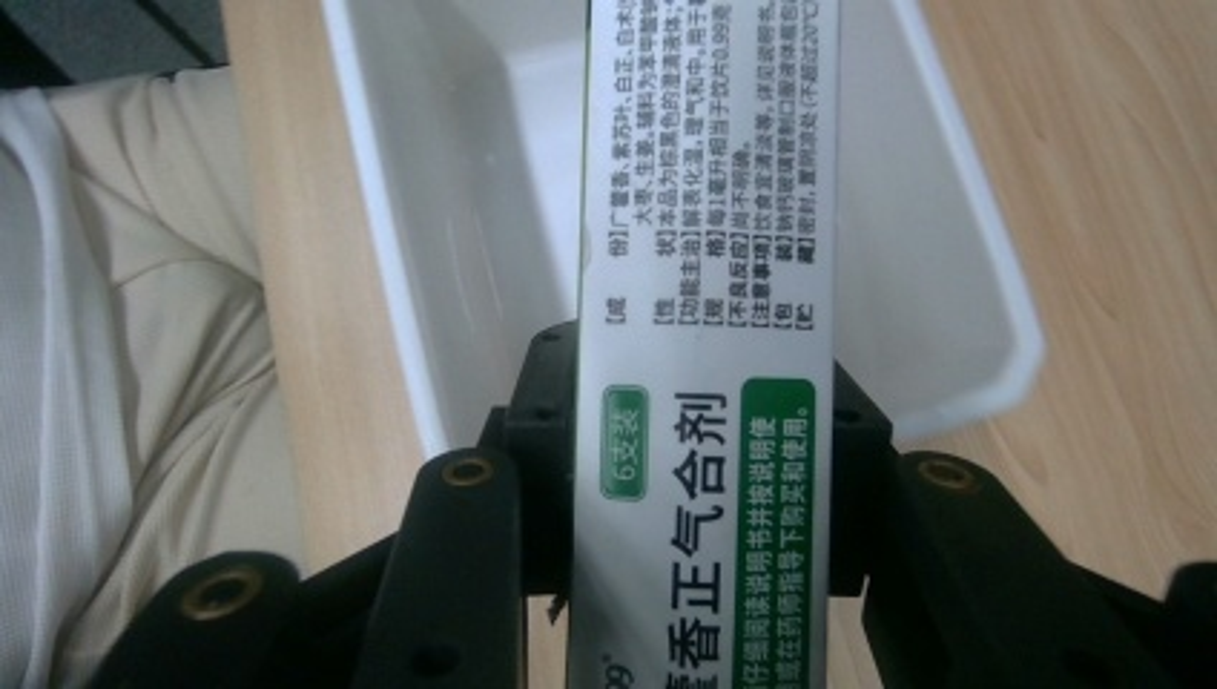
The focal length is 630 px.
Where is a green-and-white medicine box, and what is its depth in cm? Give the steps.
Position in the image: (698, 595)
Opposite edges: (580, 341), (829, 347)
Apparent size = √((829 − 580)² + (347 − 341)²) = 249 px
True size ≈ 2.9 cm
Depth = focal length × true size / apparent size = 630 × 2.9 / 249 = 7.3 cm
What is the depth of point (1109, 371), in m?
0.306
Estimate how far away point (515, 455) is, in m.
0.080
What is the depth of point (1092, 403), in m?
0.304
